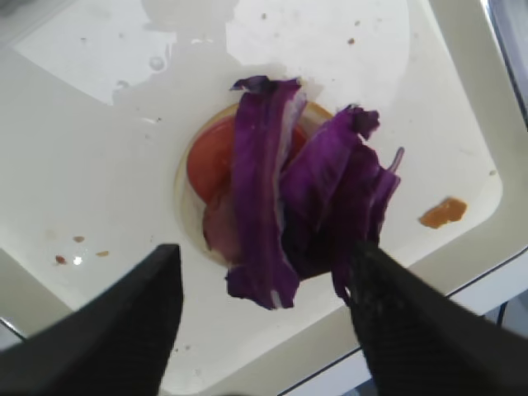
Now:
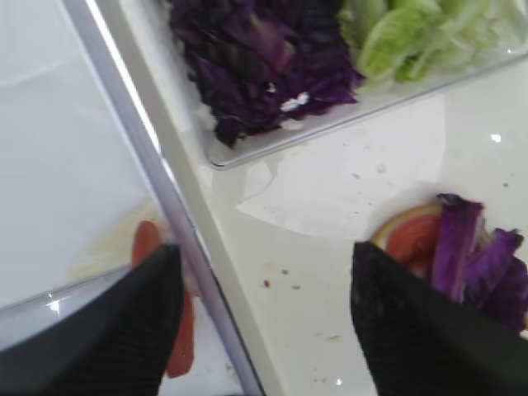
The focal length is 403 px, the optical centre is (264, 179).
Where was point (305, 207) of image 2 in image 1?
[67, 146]
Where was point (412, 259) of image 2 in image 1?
[220, 184]
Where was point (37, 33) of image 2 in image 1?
out of view
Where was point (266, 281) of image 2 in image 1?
[60, 257]
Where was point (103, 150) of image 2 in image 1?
out of view
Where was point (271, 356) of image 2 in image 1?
hidden
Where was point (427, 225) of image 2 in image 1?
[225, 132]
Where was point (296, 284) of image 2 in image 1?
[104, 248]
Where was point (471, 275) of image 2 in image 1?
[295, 189]
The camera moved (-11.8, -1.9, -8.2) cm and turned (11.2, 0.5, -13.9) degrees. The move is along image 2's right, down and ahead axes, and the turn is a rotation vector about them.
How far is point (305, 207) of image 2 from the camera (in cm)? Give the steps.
Match in image 1: (67, 146)
Lens distortion: small
With the camera's turn undone = (67, 146) rotated by (-11.2, -0.5, 13.9) degrees = (68, 177)
Shift in x = 68 - 305 = -237 px
Pixels from centre = 68 - 264 = -196 px
Depth = (focal length · move right - pixels from centre · move ahead) / shift = (403 · (-11.8) - (-196) · (-8.2)) / (-237) = (-4755.4 - 1607.2) / (-237) = -6362.6 / (-237) = 26.8 cm
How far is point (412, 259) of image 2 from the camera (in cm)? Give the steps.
Match in image 1: (220, 184)
Lens distortion: small
With the camera's turn undone = (220, 184) rotated by (-11.2, -0.5, 13.9) degrees = (206, 252)
Shift in x = 206 - 412 = -206 px
Pixels from centre = 206 - 264 = -58 px
Depth = (focal length · move right - pixels from centre · move ahead) / shift = (403 · (-11.8) - (-58) · (-8.2)) / (-206) = (-4755.4 - 475.6) / (-206) = -5231 / (-206) = 25.4 cm
